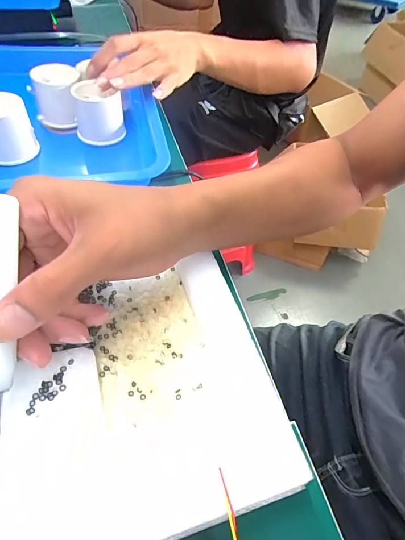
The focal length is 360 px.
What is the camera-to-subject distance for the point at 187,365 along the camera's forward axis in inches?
9.19

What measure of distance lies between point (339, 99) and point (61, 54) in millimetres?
1621

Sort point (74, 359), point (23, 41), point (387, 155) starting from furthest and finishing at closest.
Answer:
point (23, 41)
point (387, 155)
point (74, 359)

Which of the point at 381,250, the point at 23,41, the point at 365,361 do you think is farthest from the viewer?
the point at 381,250

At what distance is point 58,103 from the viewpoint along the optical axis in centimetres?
40.8

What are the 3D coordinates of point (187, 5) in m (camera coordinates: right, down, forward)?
(-0.044, -0.766, 1.037)

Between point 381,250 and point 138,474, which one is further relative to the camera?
point 381,250

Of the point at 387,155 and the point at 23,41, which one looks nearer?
the point at 387,155

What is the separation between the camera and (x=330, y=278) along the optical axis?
128.0 centimetres

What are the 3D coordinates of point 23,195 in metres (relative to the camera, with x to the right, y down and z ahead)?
(-0.093, -0.038, 0.185)

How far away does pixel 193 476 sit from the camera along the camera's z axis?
0.188 m

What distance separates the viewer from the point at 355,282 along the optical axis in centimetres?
127.5

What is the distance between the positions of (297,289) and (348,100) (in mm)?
1171

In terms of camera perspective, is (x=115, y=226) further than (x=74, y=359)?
No

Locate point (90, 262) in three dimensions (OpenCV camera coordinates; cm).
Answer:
(-5.4, -0.3, 17.2)

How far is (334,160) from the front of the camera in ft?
1.109

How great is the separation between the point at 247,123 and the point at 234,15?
22.3 cm

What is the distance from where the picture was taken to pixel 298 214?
31.7 centimetres

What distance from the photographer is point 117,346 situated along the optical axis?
0.780 feet

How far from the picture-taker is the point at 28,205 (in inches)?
7.25

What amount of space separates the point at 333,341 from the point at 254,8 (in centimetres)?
72.2

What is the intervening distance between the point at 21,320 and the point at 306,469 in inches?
6.36

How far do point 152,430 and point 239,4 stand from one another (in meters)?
0.841
